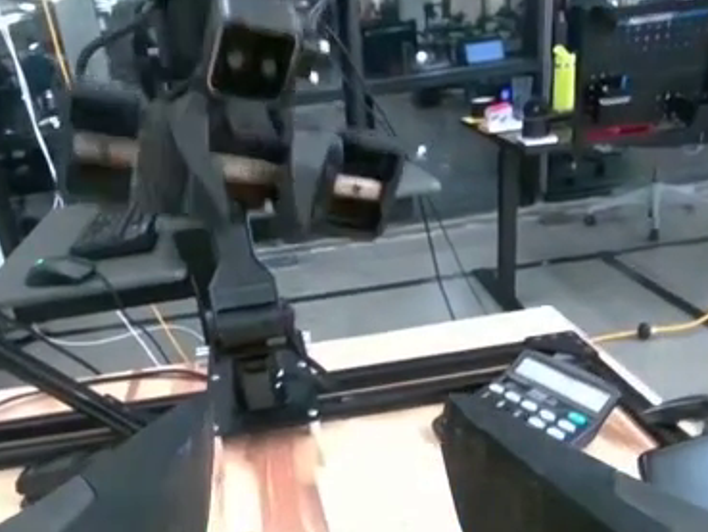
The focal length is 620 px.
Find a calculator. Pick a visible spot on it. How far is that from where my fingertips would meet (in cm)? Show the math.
Where the fingertips would meet: at (337, 417), depth ≈ 10.9 cm
Calculator: at (543, 394), depth ≈ 62.1 cm
Forward = object depth - fingertip depth = 62.1 - 10.9 = 51.2 cm
Right of the fingertips ≈ 25.7 cm
Down from the fingertips ≈ 6.4 cm
Total distance = √(forward² + right² + down²) = √(51.2² + 25.7² + 6.4²) = 57.6 cm
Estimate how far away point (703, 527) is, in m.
0.062
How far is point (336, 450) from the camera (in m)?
0.635
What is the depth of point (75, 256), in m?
1.082
